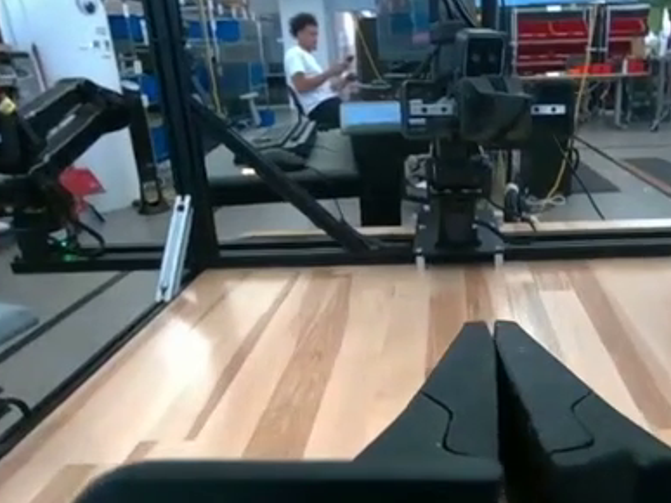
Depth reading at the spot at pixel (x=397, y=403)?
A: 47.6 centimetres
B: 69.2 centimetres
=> A
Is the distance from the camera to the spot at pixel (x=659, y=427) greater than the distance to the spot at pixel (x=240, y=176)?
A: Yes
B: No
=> B
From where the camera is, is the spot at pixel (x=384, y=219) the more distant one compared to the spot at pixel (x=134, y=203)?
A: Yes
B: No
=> B
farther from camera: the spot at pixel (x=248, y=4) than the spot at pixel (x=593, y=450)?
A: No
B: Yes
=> B
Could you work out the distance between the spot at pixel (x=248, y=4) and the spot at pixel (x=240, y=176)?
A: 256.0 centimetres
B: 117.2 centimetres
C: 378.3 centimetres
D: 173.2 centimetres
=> C
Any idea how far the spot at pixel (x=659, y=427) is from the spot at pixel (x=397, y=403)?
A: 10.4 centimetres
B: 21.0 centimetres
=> B
